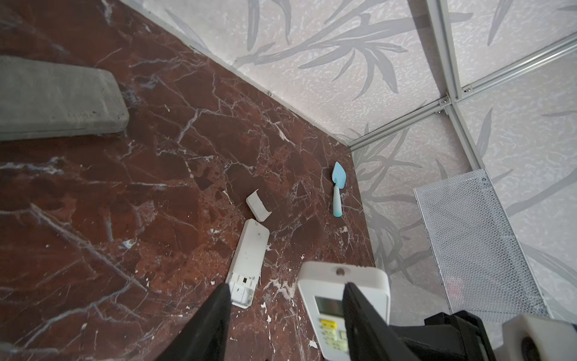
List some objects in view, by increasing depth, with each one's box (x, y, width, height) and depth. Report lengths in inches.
1. white perforated panel: [415, 169, 134, 153], 21.4 in
2. blue trowel: [332, 162, 14, 55], 27.2 in

